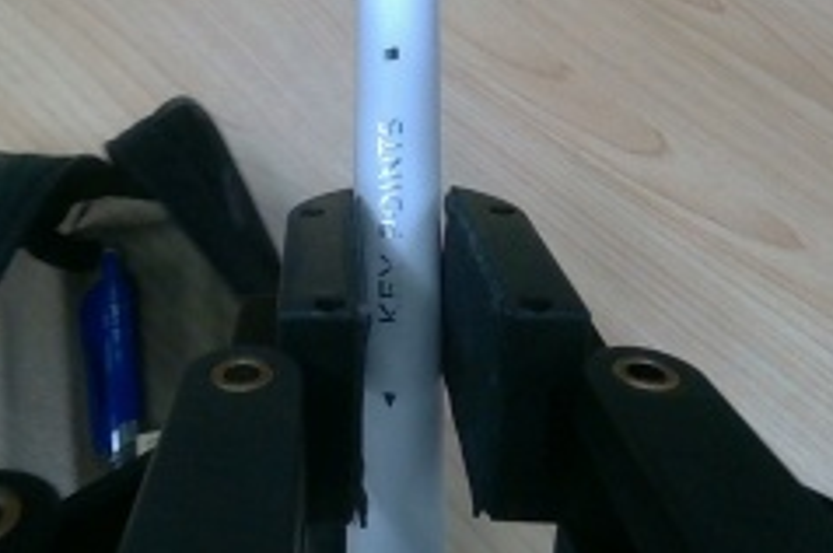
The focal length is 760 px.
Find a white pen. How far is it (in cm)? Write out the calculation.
Location: (400, 68)
Opposite edges: (358, 224), (439, 224)
Apparent size = 439 - 358 = 81 px
True size ≈ 1.1 cm
Depth = focal length · true size / apparent size = 760 · 1.1 / 81 = 10.3 cm
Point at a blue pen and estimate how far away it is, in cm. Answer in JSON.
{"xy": [110, 372], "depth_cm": 21.9}
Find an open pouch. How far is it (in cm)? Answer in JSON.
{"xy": [22, 330], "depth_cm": 23.2}
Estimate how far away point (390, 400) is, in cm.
9.2
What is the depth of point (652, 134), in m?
0.26
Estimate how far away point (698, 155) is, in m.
0.25
